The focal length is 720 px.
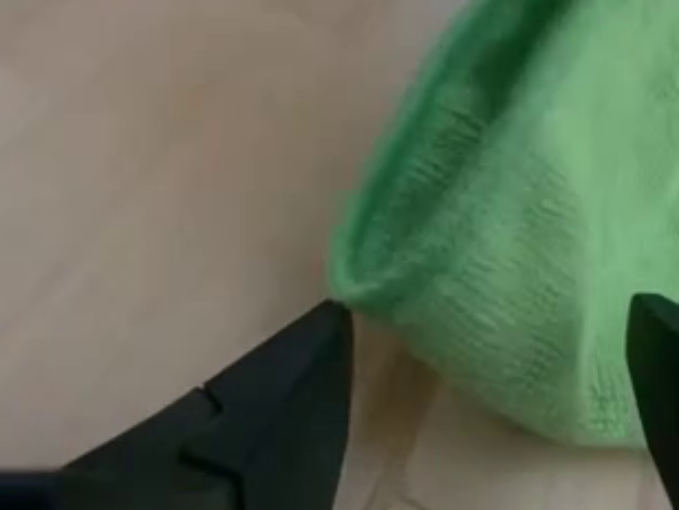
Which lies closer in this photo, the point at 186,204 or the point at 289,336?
the point at 289,336

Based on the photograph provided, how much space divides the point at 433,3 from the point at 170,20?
66 mm

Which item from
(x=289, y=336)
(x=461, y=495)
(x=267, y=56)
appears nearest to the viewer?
(x=289, y=336)

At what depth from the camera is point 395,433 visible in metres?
0.110

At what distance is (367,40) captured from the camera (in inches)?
5.90

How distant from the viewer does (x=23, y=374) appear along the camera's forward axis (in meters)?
0.096

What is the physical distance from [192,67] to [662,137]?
0.095 metres

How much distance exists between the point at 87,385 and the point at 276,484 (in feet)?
0.126

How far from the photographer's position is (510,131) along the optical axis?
109 mm

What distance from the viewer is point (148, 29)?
128 mm

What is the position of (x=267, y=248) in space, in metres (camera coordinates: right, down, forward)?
(-0.011, -0.001, 0.118)

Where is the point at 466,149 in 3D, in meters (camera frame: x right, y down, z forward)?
(0.021, -0.018, 0.117)

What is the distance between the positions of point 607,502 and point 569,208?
0.051 metres

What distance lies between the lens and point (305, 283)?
0.118 meters

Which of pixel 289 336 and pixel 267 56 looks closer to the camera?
pixel 289 336

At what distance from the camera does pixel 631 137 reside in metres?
0.135

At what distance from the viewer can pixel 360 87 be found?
0.143 m

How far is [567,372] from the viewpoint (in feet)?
0.356

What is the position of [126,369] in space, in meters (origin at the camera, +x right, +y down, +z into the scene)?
(-0.028, 0.015, 0.101)

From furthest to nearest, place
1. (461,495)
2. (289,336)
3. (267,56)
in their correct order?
1. (267,56)
2. (461,495)
3. (289,336)

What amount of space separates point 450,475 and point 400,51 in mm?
89

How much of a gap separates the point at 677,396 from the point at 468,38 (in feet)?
0.228

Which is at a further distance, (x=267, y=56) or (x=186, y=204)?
(x=267, y=56)
